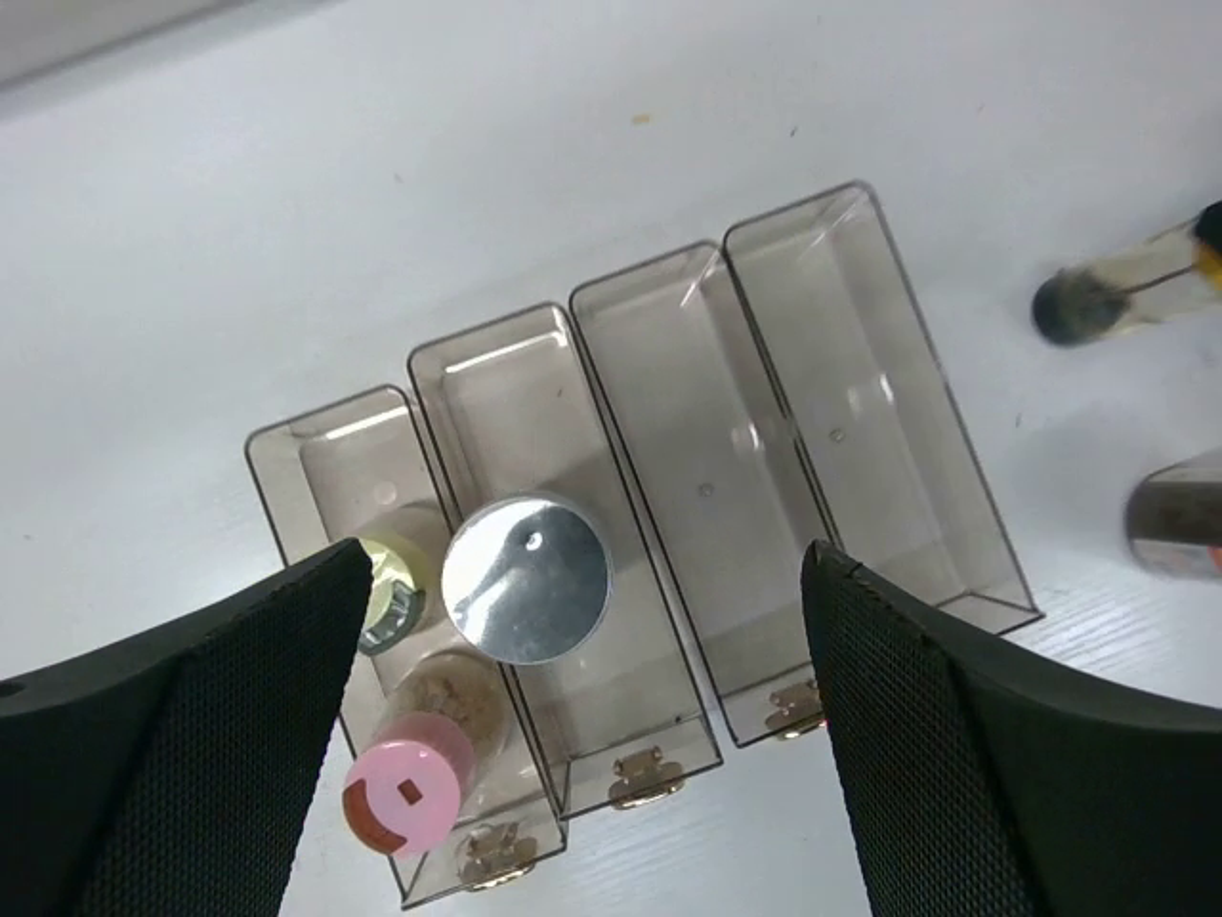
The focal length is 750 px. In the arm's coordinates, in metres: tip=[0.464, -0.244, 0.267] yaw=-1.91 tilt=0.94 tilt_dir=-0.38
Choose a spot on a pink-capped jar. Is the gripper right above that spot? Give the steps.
Pink-capped jar: pixel (443, 725)
Going straight down, the gripper lands at: (575, 533)
Gap right in the picture ≈ -0.053 m
Gap up in the picture ≈ -0.082 m
Picture right, in the arm's axes = (cos(yaw), sin(yaw)) = (cos(-1.91), sin(-1.91)) = (-0.333, -0.943)
Picture up, in the arm's axes = (-sin(yaw), cos(yaw)) = (0.943, -0.333)
Move = gap right · picture right + gap up · picture up = -0.053 · (-0.333, -0.943) + (-0.082) · (0.943, -0.333) = (-0.060, 0.077) m
Goal = tip + move = (0.464, -0.244) + (-0.060, 0.077) = (0.404, -0.167) m
Length of the move = √((-0.060)² + 0.077²) = 0.098 m
Lined up (within 0.02 m)? 0.098 ≥ 0.02, so no
